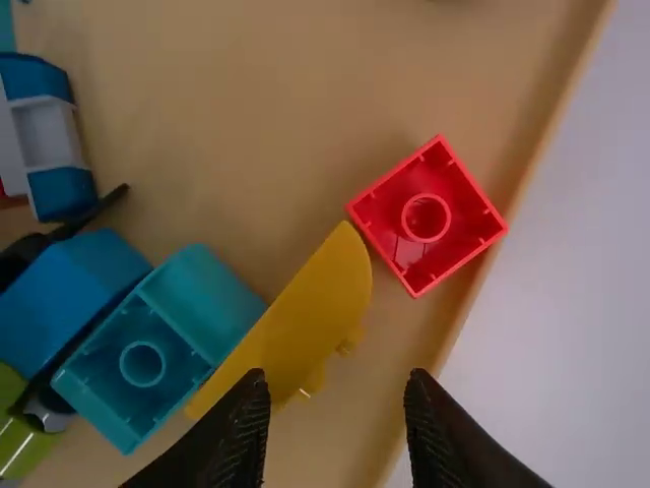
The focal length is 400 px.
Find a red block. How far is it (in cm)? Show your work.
Position in the image: (427, 216)
Endpoints: (391, 171), (461, 266)
Apparent size = √((461 - 391)² + (266 - 171)²) = 118 px
Actual size ≈ 3.2 cm
Distance from the camera = focal length · actual size / apparent size = 400 · 3.2 / 118 = 10.8 cm
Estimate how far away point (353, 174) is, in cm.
12.8
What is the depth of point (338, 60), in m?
0.13
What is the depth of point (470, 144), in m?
0.13
